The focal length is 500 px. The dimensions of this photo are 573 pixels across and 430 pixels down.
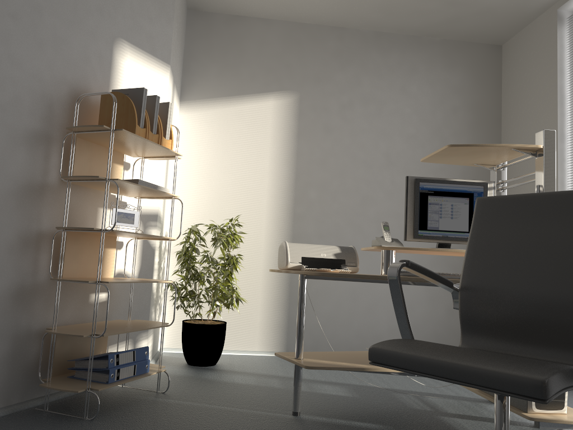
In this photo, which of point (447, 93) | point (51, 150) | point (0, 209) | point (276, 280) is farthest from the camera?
point (447, 93)

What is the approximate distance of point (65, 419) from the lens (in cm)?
227

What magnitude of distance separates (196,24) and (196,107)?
755mm

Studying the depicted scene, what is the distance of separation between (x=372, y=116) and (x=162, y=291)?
2414 mm

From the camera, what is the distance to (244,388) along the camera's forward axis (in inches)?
119

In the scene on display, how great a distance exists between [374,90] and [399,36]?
0.60 m

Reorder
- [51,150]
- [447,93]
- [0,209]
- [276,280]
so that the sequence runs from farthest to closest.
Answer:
[447,93] → [276,280] → [51,150] → [0,209]

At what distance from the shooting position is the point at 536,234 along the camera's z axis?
1.64m

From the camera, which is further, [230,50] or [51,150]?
[230,50]

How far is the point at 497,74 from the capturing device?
4.76 m

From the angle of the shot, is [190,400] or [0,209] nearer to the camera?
[0,209]

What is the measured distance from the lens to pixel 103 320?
294 centimetres

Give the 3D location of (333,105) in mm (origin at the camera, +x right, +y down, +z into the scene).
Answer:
(431, -996, 4519)

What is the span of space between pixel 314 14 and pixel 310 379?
3.07 meters

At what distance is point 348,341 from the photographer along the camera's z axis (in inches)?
170

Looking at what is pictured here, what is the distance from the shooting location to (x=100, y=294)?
9.55 ft

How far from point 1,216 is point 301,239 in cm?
254

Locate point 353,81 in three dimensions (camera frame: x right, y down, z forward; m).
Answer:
(0.62, -1.23, 4.57)

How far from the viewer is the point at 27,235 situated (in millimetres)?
2421

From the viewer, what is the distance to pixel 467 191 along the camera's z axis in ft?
9.38

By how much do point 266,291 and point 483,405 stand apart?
195cm

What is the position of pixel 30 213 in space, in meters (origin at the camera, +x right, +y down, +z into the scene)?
(-1.26, -0.01, 2.43)

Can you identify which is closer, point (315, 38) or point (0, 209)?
point (0, 209)
